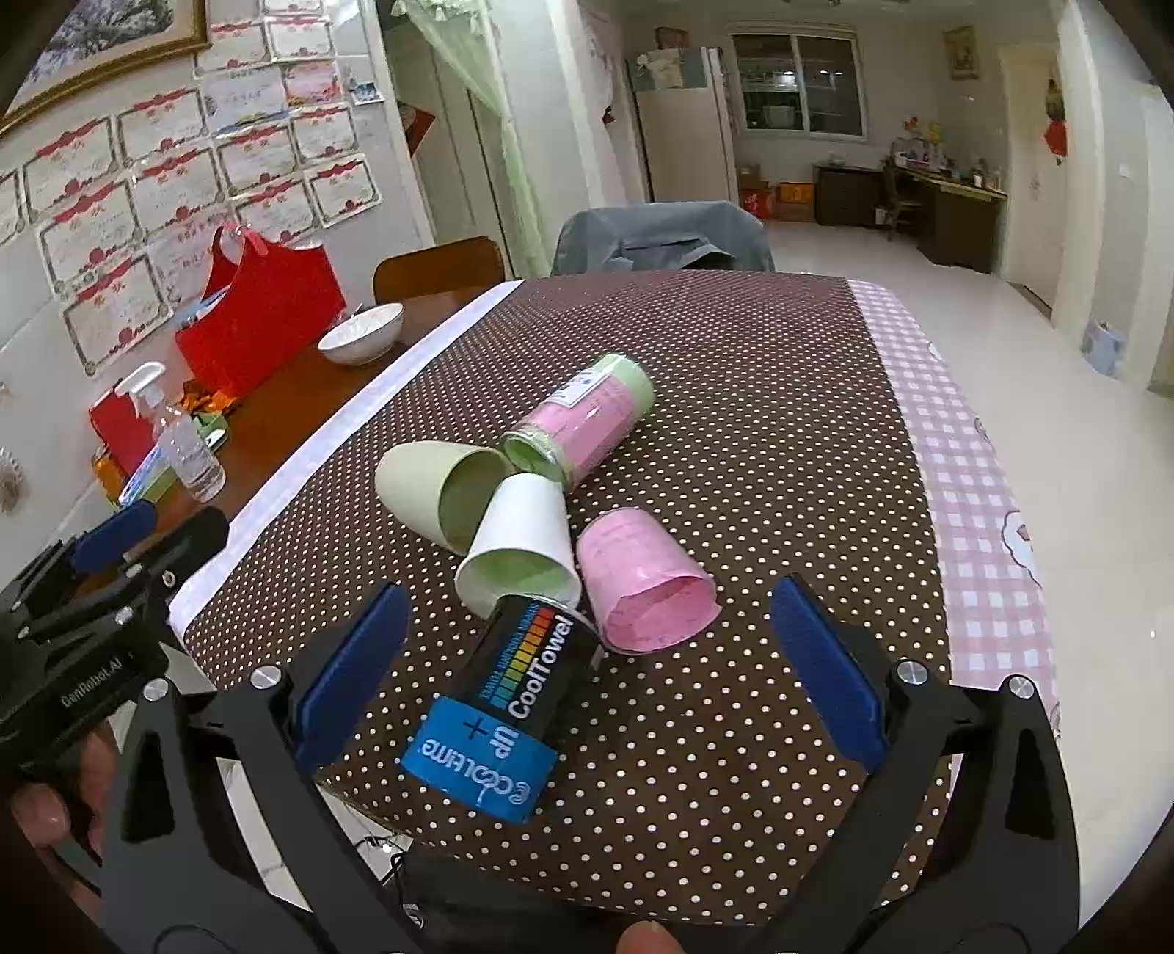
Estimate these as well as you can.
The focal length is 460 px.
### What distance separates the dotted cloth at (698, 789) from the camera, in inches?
6.8

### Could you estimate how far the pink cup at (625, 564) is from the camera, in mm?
230

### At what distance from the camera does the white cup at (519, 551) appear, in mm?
258

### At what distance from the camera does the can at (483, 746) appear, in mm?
157

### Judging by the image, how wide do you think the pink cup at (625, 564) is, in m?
0.058

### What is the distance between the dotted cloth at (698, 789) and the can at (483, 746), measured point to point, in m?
0.108

